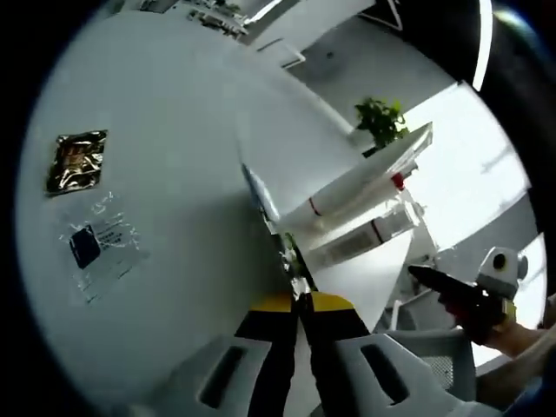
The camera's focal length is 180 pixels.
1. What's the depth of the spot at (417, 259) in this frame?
I'd estimate 179.7 centimetres.
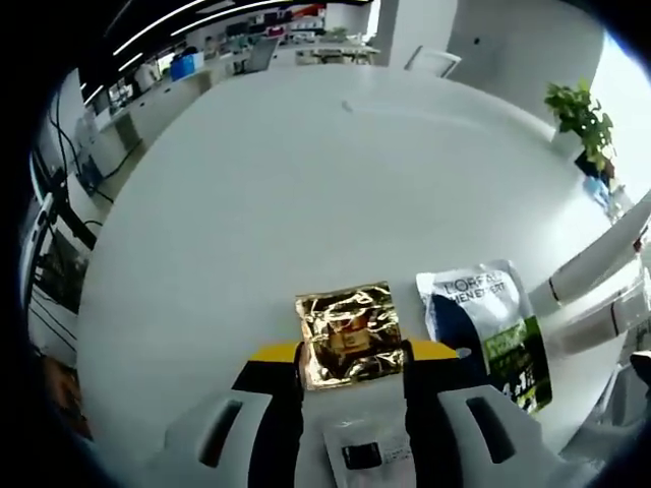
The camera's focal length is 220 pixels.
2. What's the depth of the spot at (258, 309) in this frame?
I'd estimate 14.0 centimetres.
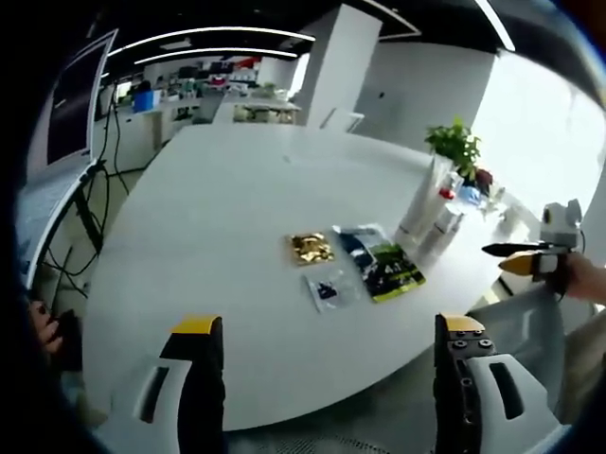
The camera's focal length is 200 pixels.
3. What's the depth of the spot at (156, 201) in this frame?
I'd estimate 30.1 centimetres.
